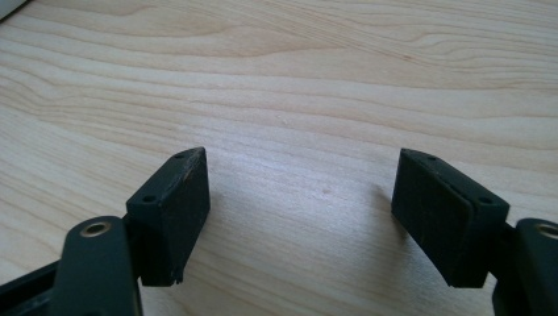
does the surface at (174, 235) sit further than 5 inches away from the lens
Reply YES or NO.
NO
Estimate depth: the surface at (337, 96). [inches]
5.1 inches
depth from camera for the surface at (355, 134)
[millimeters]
120 millimeters
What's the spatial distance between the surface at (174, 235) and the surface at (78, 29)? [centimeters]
14.3 centimeters
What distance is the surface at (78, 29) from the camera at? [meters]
0.150 meters
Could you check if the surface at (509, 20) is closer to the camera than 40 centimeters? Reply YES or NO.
YES
